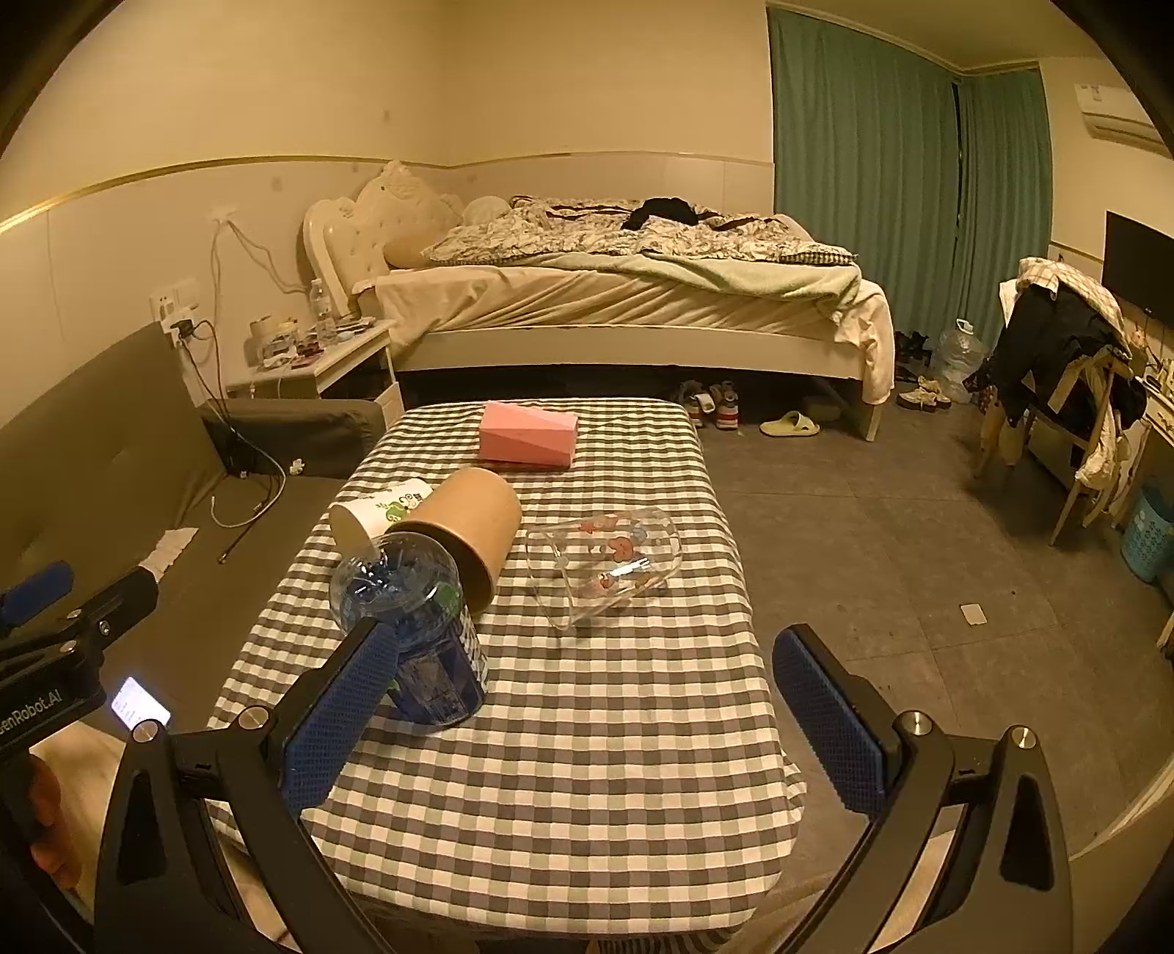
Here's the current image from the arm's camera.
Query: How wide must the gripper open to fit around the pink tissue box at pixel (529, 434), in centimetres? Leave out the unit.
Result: 6.4
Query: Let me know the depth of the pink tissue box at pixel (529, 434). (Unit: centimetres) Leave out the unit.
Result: 45.3
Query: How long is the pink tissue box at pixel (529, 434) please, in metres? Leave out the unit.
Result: 0.099
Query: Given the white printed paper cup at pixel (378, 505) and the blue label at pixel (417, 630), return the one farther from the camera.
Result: white printed paper cup
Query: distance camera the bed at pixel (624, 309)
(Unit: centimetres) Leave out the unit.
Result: 138.6
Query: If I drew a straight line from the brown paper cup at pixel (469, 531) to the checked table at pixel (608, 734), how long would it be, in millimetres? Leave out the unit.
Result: 154
